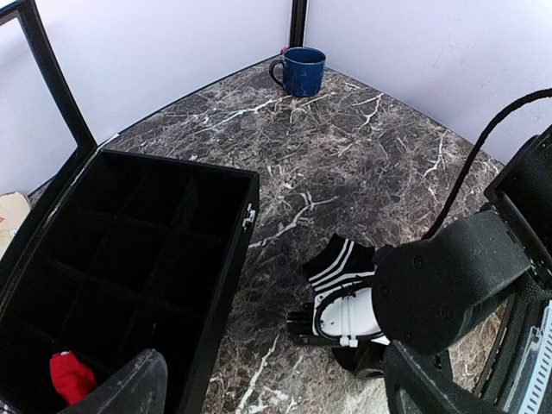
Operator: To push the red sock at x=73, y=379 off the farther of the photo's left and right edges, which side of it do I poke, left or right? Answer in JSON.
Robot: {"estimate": "left"}
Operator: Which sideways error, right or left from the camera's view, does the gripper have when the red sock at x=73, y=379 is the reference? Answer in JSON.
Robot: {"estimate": "right"}
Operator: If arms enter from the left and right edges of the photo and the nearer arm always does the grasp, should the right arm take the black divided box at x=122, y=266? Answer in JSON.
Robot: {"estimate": "no"}
